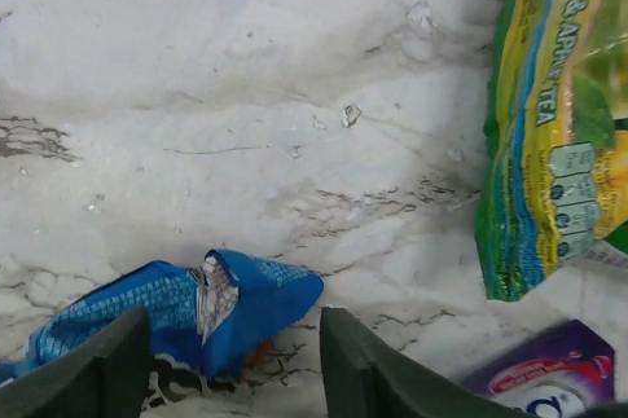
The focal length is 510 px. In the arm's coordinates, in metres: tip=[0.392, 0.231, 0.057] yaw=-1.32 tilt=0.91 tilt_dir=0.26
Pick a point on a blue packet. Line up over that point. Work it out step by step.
Blue packet: at (257, 299)
Where the gripper would land: (235, 317)
Error right in the image: about 0.006 m
Error up in the image: about 0.005 m
Image right, in the arm's axes = (cos(yaw), sin(yaw)) = (cos(-1.32), sin(-1.32)) = (0.248, -0.969)
Image up, in the arm's axes = (-sin(yaw), cos(yaw)) = (0.969, 0.248)
Move = error right * image right + error up * image up = 0.006 * (0.248, -0.969) + 0.005 * (0.969, 0.248) = (0.006, -0.005) m
New position = tip + move = (0.392, 0.231) + (0.006, -0.005) = (0.398, 0.226) m
Length of the move = sqrt(0.006^2 + (-0.005)^2) = 0.008 m
Lined up before the move (within 0.02 m)? 0.008 < 0.02, so yes
